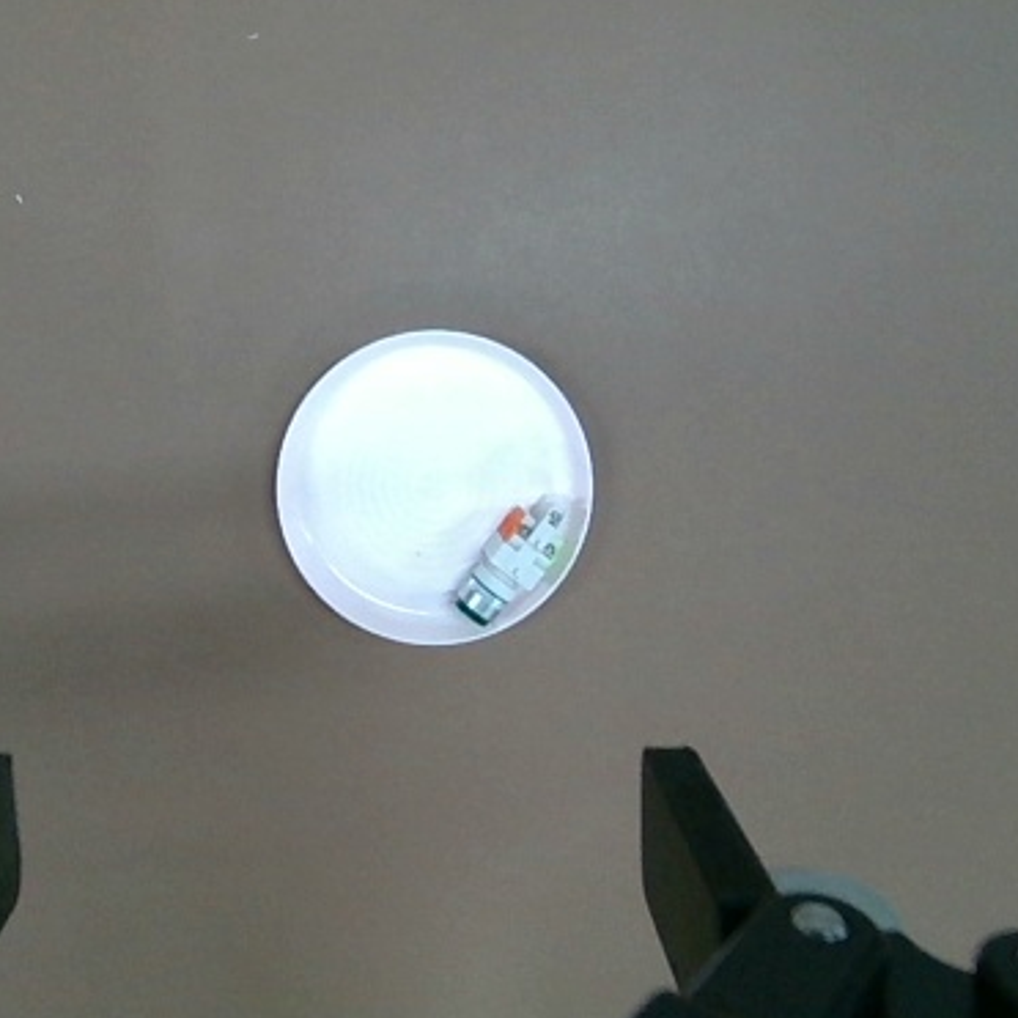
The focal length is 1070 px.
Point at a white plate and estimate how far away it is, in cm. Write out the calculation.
Location: (432, 434)
Edge pixels: (278, 488), (591, 488)
Apparent size = 591 - 278 = 313 px
Physical size ~ 18.4 cm
Depth = focal length * physical size / apparent size = 1070 * 18.4 / 313 = 62.9 cm
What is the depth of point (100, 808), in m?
0.64
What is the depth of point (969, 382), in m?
0.64
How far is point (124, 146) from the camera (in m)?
0.62
